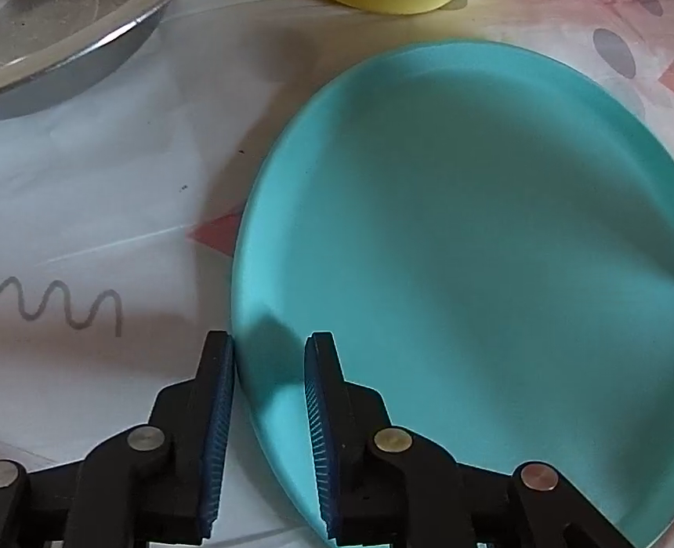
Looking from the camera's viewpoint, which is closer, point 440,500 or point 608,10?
point 440,500

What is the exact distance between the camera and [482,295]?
0.495 feet

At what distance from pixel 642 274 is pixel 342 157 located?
0.129 meters

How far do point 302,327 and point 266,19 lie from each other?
0.404 ft

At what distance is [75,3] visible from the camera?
160 millimetres

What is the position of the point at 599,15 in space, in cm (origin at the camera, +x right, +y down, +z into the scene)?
(15.8, -14.1, 21.8)

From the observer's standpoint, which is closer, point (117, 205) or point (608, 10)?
point (117, 205)

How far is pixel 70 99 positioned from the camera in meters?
0.146

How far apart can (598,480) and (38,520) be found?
16.3 centimetres

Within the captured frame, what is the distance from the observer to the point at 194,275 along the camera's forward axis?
0.137 m

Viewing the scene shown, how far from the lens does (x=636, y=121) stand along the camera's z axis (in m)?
0.180

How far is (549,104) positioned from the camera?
0.180 m

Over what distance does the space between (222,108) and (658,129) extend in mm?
212

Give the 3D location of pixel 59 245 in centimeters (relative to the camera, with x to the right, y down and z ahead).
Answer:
(-8.5, -0.7, 13.1)

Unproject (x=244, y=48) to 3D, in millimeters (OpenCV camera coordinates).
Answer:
(-34, -85, 165)

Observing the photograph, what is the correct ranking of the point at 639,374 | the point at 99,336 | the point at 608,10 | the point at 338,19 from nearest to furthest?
the point at 99,336 < the point at 639,374 < the point at 338,19 < the point at 608,10

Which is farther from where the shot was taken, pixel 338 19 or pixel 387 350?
pixel 338 19

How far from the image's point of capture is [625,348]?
0.512ft

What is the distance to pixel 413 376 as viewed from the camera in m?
0.139

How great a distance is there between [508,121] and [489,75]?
0.86 inches

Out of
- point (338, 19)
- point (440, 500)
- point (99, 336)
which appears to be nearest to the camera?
point (440, 500)

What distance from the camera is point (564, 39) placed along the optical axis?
0.202 metres

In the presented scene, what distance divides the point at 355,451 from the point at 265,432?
4.5 centimetres
